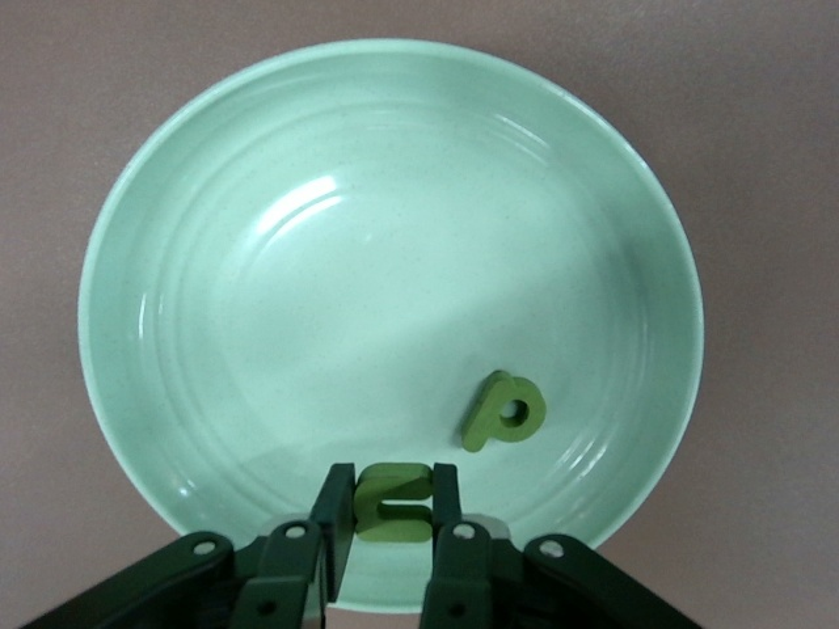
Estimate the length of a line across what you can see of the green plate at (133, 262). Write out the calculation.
Physical span ~ 18.8 cm
Edges: (80, 290), (700, 295)
Span in pixels = sqrt((700 - 80)**2 + (295 - 290)**2) = 620 px
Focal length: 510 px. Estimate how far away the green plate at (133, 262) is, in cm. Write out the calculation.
Distance from the camera = focal length * physical span / span in pixels = 510 * 18.8 / 620 = 15.5 cm
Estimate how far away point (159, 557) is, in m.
0.106
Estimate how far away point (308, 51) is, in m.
0.130
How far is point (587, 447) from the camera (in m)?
0.194
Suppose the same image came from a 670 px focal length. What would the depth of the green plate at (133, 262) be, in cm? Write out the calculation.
Distance from the camera = focal length * physical span / span in pixels = 670 * 18.8 / 620 = 20.3 cm
